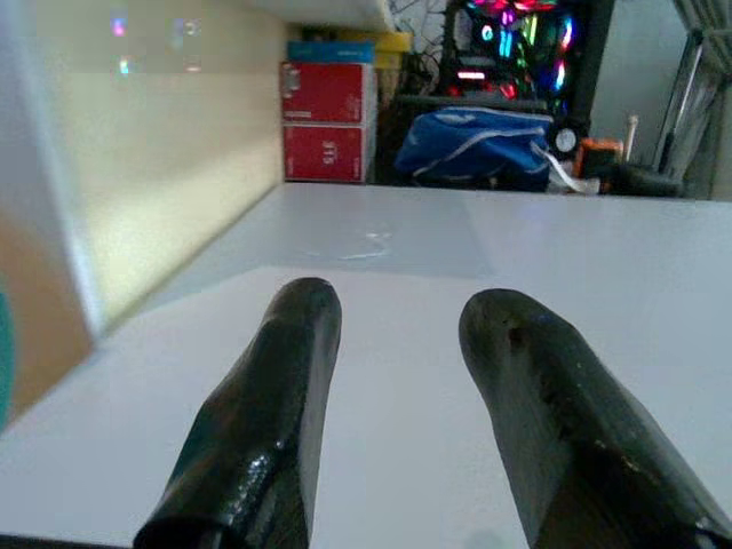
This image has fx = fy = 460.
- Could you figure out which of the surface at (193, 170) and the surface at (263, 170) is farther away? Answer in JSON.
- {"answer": "surface at (263, 170)"}
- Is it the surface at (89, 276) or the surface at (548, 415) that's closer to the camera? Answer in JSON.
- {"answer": "surface at (548, 415)"}
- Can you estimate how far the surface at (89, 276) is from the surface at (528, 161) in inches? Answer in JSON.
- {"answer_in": 29.8}
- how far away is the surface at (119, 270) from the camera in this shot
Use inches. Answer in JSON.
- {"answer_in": 15.3}
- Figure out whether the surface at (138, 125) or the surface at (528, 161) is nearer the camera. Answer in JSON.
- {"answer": "surface at (138, 125)"}
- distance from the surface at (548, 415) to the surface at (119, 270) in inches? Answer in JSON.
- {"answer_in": 15.8}
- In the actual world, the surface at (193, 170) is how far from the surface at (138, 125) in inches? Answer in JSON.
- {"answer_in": 4.5}
